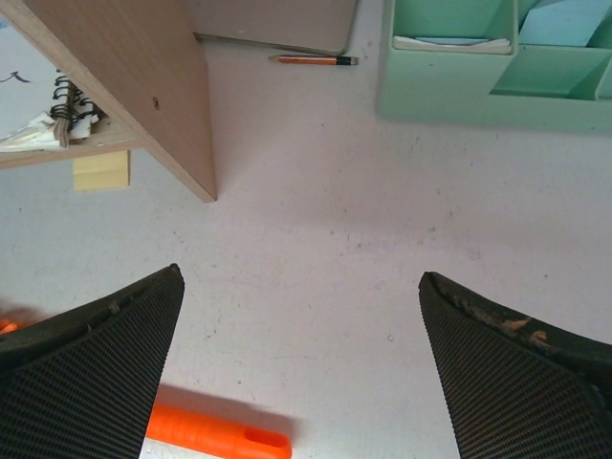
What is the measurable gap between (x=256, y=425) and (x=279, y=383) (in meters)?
0.035

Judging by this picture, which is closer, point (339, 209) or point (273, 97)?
point (339, 209)

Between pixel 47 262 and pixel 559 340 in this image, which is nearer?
pixel 559 340

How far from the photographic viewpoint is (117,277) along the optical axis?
32.8cm

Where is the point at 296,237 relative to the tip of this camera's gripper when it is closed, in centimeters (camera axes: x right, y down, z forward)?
(-0.5, -1.4, 17.6)

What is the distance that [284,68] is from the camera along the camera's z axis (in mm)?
364

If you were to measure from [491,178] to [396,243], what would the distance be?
101mm

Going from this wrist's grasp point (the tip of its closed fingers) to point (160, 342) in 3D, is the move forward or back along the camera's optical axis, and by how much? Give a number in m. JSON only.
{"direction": "back", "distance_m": 0.021}

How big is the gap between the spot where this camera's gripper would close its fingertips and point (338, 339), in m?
0.171

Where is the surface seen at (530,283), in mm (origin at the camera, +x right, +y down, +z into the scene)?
(182, 40, 303)

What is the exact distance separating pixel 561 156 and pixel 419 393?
0.771 ft

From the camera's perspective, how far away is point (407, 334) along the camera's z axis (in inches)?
11.85

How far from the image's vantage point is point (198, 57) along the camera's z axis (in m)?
0.341

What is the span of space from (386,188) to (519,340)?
25.6cm

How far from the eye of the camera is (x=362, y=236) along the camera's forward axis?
1.054 ft

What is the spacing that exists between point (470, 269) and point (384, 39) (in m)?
0.198

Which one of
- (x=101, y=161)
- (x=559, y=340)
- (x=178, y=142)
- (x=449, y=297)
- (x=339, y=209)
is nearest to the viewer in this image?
(x=559, y=340)

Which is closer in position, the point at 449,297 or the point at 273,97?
the point at 449,297

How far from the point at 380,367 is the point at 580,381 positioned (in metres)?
0.247

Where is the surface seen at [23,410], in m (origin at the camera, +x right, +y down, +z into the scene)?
(-0.051, 0.032, 0.068)

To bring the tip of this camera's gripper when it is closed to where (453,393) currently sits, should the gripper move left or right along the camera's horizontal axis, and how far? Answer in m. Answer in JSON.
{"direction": "right", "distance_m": 0.048}

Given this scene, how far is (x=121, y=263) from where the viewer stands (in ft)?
1.086

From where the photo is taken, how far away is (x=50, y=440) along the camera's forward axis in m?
0.077

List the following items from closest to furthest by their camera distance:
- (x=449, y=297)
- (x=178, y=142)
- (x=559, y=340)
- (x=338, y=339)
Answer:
1. (x=559, y=340)
2. (x=449, y=297)
3. (x=178, y=142)
4. (x=338, y=339)

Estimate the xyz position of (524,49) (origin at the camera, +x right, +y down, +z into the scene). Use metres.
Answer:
(0.162, -0.136, 0.276)

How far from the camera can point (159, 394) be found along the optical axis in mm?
304

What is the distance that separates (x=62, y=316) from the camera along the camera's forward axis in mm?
94
